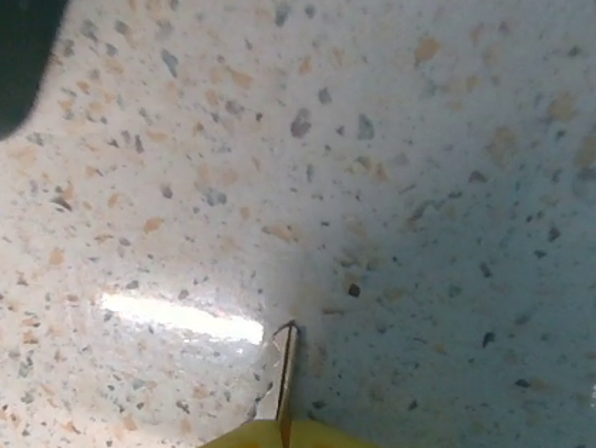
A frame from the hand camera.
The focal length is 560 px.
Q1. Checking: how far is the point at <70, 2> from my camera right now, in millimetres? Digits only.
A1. 90

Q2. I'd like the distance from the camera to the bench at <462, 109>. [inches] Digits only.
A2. 3

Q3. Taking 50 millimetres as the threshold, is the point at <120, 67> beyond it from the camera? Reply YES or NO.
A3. YES

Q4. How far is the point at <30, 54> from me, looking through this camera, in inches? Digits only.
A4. 3

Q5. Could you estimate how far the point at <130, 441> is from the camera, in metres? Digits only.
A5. 0.11

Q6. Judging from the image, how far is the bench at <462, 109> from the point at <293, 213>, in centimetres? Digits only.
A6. 3

